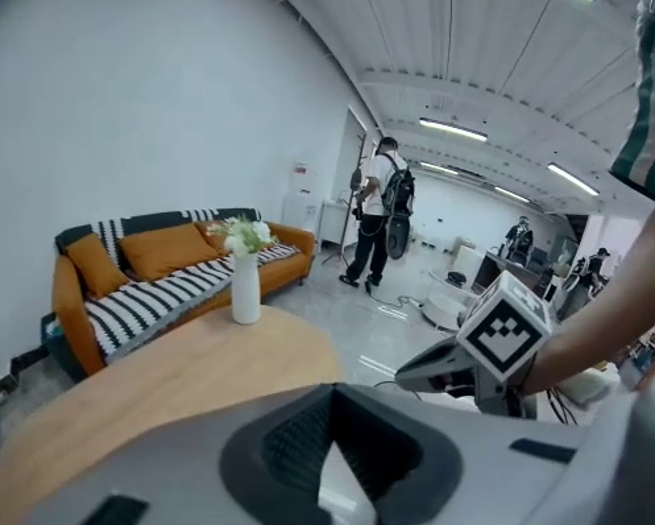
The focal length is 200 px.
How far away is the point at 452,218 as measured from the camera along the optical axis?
467.7 centimetres

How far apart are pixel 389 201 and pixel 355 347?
1353 millimetres

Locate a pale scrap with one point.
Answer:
[344, 494]

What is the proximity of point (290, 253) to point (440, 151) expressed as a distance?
5.127 metres

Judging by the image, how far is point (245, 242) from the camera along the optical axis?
501 mm

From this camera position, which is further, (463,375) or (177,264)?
(177,264)

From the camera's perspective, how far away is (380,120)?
3.820 metres

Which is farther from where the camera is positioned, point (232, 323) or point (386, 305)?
point (386, 305)

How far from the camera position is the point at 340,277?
2.241m

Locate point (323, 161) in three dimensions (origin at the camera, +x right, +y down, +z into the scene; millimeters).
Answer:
(-56, -1419, 2686)

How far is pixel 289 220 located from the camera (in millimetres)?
2217

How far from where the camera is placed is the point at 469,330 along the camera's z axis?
0.490ft

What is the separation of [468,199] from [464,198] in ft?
0.362

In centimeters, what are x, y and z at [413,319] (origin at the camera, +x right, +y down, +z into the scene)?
(78.6, 51.1, 167.3)

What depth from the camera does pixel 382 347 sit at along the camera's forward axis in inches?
48.93

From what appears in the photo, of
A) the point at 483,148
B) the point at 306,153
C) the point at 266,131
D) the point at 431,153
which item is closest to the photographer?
the point at 266,131

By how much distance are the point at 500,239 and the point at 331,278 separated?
4987 millimetres

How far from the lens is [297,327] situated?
2.048 ft
